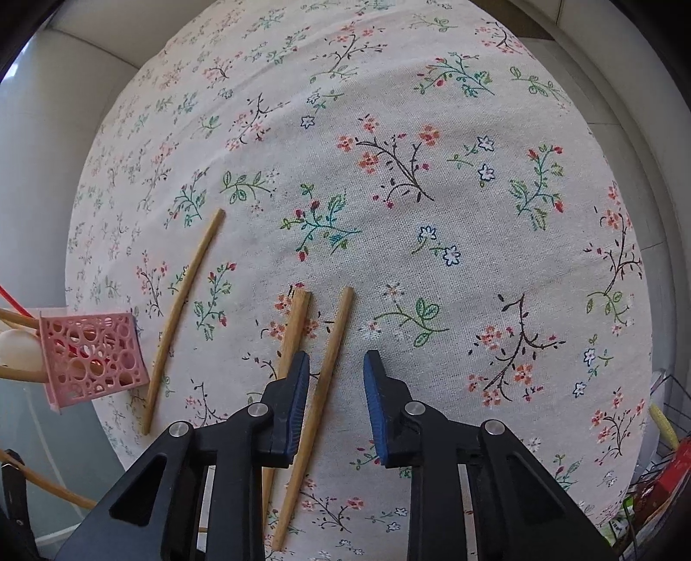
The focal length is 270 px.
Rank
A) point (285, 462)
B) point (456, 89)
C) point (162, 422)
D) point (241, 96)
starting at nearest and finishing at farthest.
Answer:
point (285, 462) < point (456, 89) < point (241, 96) < point (162, 422)

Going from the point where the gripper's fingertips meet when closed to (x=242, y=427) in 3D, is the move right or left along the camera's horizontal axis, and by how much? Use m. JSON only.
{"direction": "left", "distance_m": 0.030}

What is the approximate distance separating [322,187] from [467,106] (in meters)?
0.096

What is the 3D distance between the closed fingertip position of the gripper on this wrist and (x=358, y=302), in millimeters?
33

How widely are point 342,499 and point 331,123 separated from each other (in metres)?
0.234

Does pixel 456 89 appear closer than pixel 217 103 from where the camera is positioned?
Yes

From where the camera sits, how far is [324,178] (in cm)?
13.4

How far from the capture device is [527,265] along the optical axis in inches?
4.03

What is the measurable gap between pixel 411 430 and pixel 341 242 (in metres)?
0.093

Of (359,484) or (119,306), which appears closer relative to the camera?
(359,484)

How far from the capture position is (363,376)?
0.129 meters

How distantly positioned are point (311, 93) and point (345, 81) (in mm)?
24

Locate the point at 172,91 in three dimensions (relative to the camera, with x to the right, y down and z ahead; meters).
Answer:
(-0.194, -0.235, 0.198)

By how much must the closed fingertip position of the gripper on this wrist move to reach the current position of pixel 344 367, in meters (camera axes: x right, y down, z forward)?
(0.002, 0.002, 0.003)

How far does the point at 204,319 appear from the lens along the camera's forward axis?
0.162 m

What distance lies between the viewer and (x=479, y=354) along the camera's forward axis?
110 millimetres

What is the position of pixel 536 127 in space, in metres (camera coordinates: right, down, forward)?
(0.110, -0.090, 0.093)

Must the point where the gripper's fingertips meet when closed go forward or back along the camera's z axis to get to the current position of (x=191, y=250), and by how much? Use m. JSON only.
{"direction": "forward", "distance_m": 0.037}

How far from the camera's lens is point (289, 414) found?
79 millimetres

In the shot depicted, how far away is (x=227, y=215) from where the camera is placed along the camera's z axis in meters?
0.156

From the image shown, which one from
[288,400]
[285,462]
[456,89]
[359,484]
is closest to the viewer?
[285,462]

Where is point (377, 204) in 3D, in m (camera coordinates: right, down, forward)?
(0.020, -0.043, 0.125)

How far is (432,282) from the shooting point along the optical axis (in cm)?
11.8

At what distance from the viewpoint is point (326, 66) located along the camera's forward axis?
0.137m

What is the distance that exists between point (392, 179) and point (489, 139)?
0.060m

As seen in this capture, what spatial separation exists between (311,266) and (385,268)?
3.8cm
